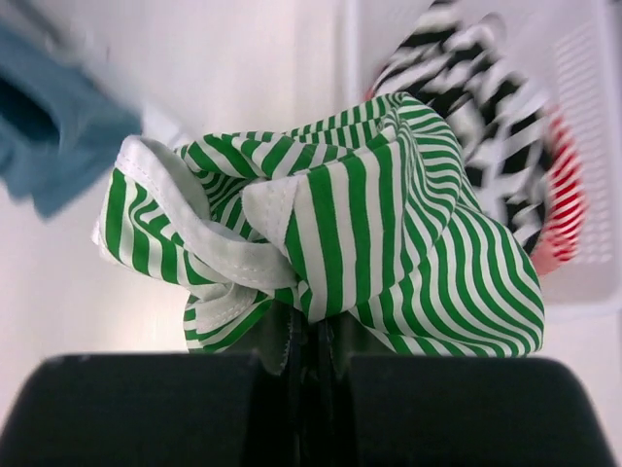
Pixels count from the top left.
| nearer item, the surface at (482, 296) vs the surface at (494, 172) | the surface at (482, 296) |
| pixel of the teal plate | no teal plate in this image |
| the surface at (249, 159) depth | 12 cm |
